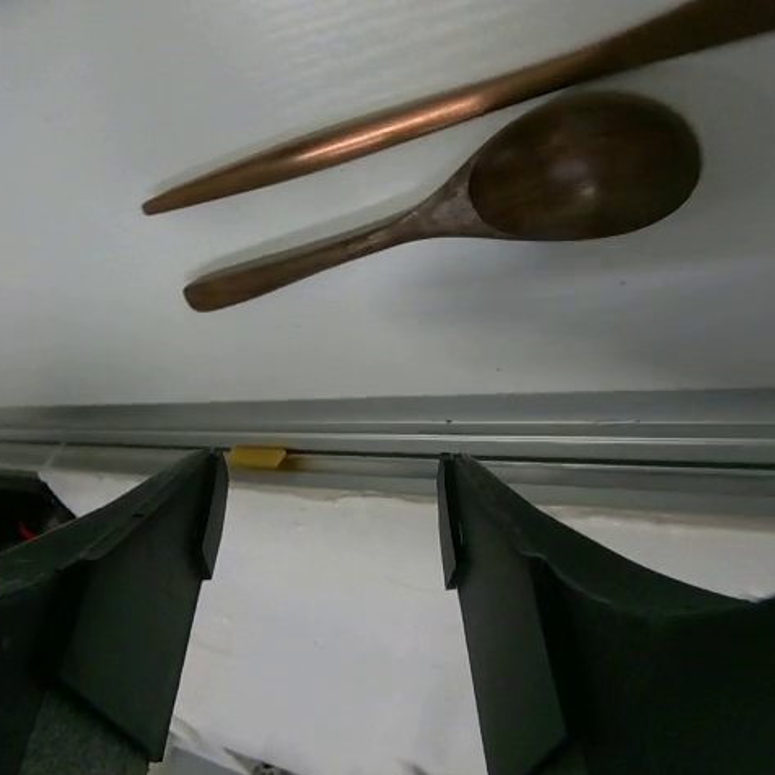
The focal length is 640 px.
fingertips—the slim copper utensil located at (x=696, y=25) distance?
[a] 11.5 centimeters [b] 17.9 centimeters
[a]

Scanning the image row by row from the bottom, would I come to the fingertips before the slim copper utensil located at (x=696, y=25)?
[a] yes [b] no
[a]

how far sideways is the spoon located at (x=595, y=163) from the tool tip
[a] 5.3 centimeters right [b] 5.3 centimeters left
[a]

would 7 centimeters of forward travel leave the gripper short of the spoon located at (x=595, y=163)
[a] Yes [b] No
[b]

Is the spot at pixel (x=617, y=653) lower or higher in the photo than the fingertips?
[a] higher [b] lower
[b]

